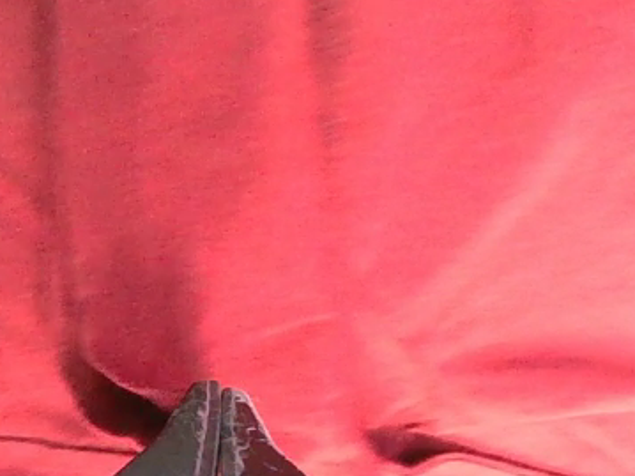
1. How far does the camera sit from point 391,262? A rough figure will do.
7 in
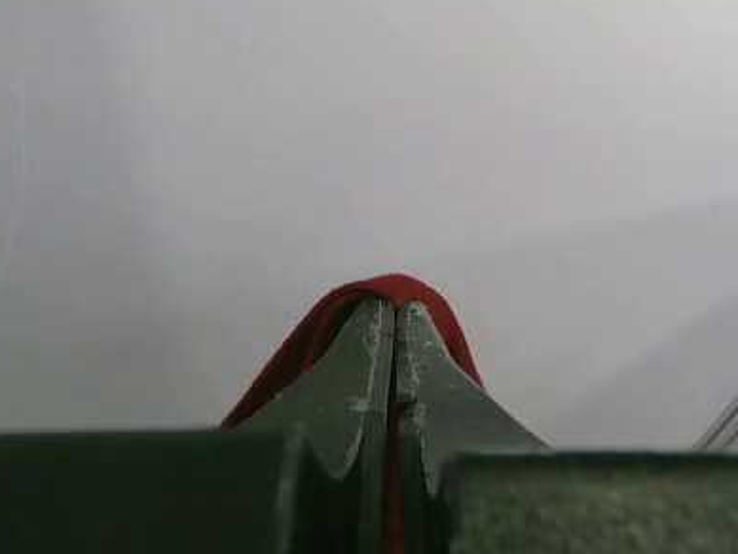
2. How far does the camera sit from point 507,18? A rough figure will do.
28 in
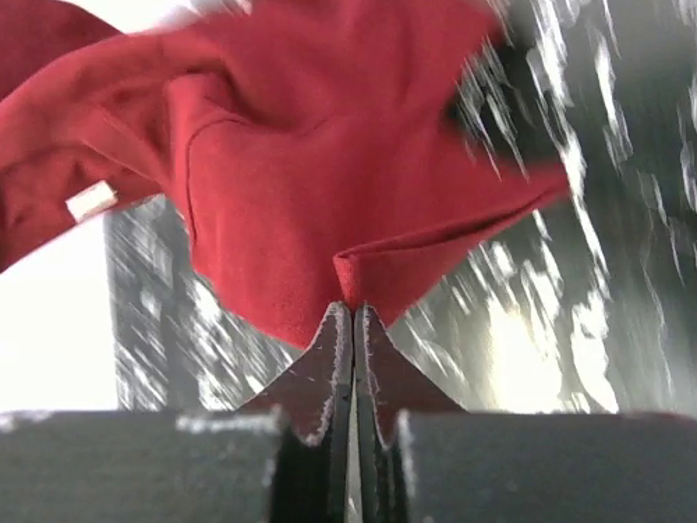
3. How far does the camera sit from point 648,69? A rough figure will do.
16 in
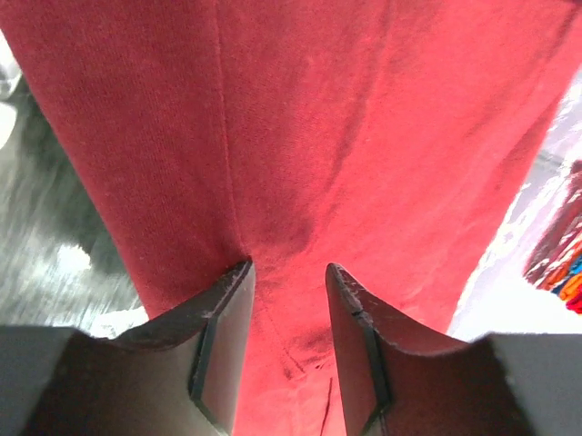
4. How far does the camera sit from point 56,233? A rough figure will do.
4 in
